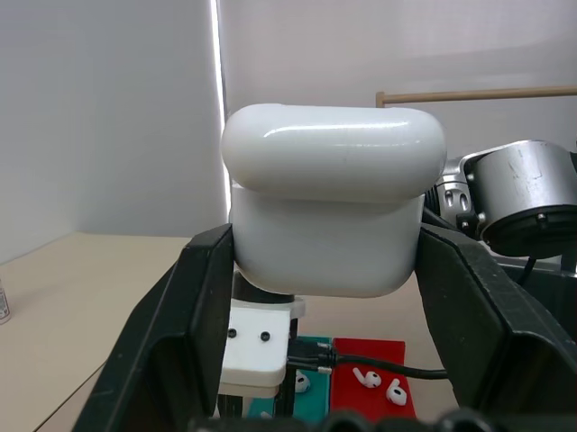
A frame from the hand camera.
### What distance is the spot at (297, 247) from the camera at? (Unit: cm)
About 9.3 centimeters

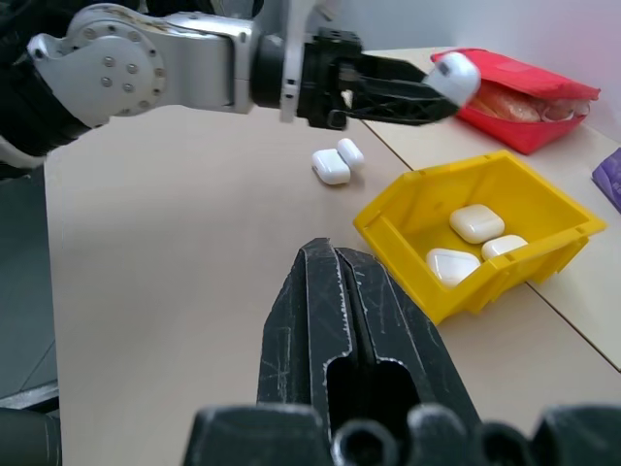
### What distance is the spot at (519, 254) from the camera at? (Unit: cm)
About 26.4 centimeters

